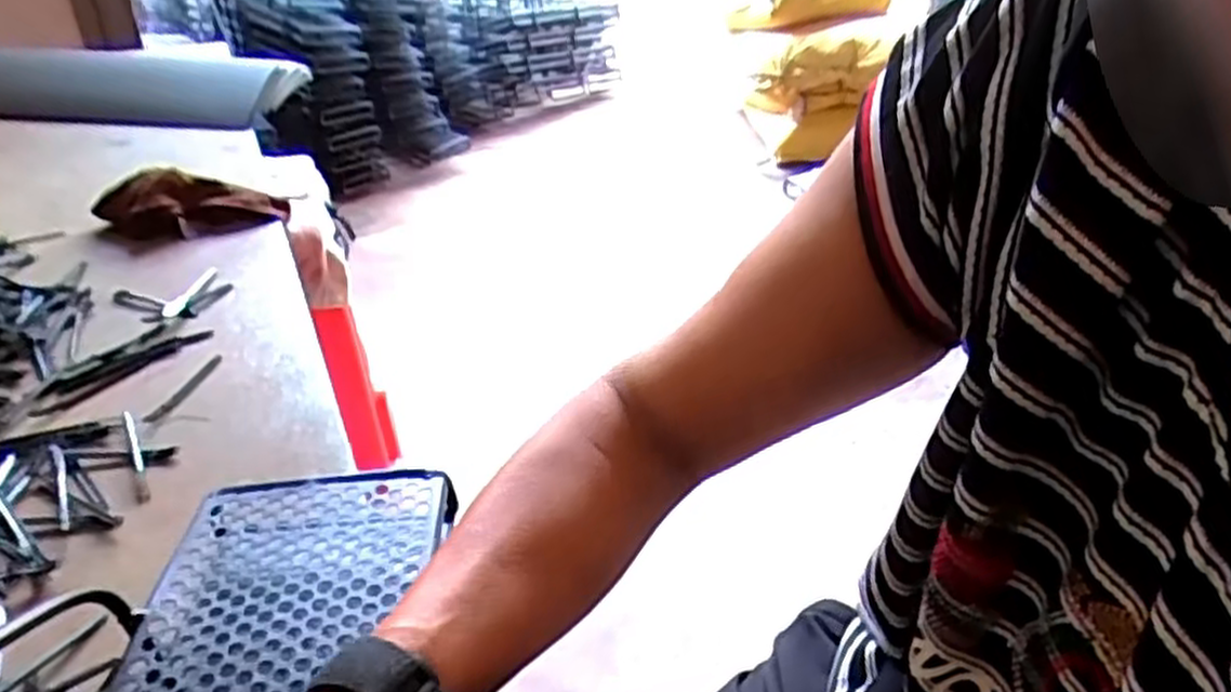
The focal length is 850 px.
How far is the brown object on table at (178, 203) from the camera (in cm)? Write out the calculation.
Edge pixels: (90, 209), (289, 203)
Real size ≈ 21.0 cm
Apparent size = √((289 - 90)² + (209 - 203)²) = 199 px
Depth = focal length · real size / apparent size = 850 · 21.0 / 199 = 89.7 cm
